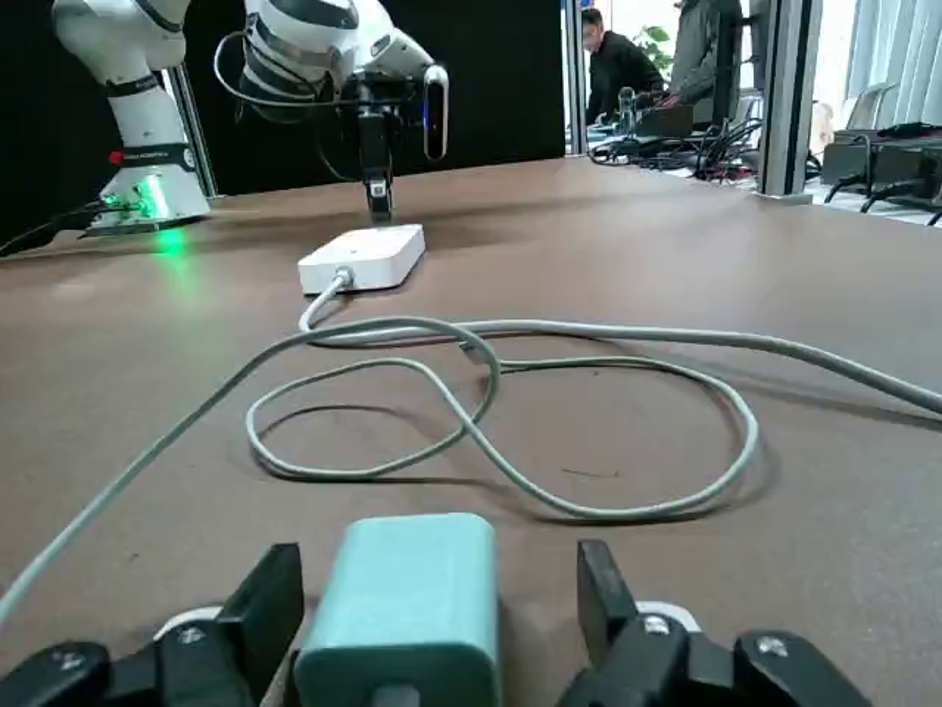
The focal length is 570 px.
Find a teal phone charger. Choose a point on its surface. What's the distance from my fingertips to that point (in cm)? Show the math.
Where the fingertips would meet: at (441, 555), depth ~ 15.6 cm
Teal phone charger: at (402, 604), depth ~ 12.5 cm
Forward = object depth - fingertip depth = 12.5 - 15.6 = -3.1 cm
Right of the fingertips ~ -0.7 cm
Down from the fingertips ~ 0.0 cm
Distance = sqrt(forward**2 + right**2 + down**2) = sqrt((-3.1)**2 + (-0.7)**2 + 0.0**2) = 3.2 cm
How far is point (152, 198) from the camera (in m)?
1.079
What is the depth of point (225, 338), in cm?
40.0
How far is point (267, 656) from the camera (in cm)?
12.2
